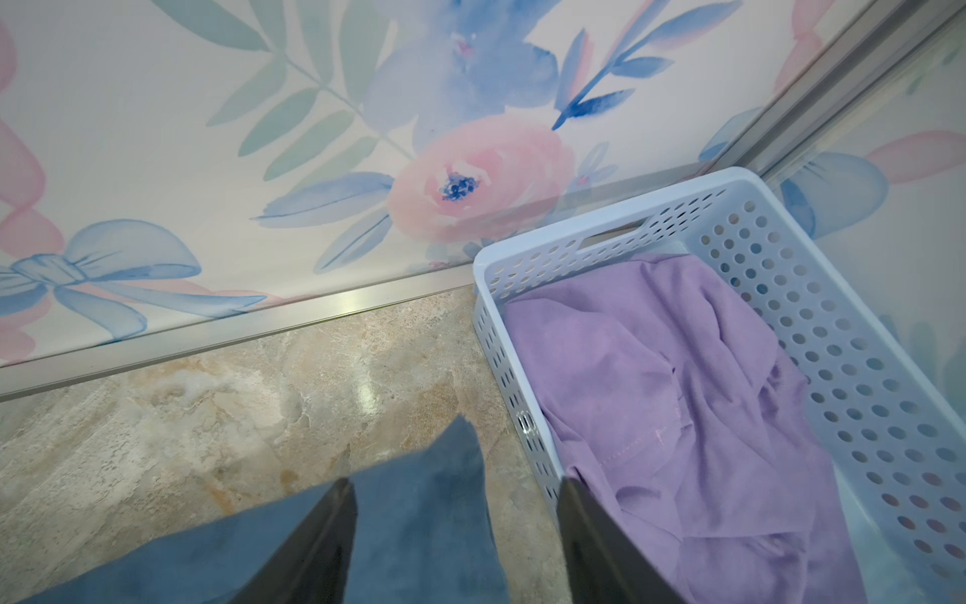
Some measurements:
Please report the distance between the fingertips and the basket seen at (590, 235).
20.8 centimetres away.
